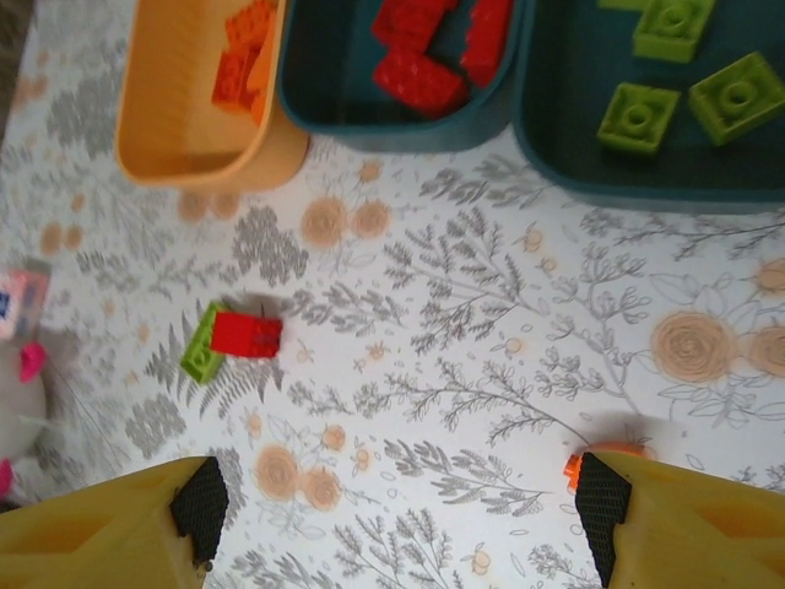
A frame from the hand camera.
To tow the light green brick at (639, 115) toward the nearer side edge of the picture, do you pull it right?
Yes

Right or left: which direction should I push the light green brick at (639, 115) to close its gap with the photo's centre line?
Left

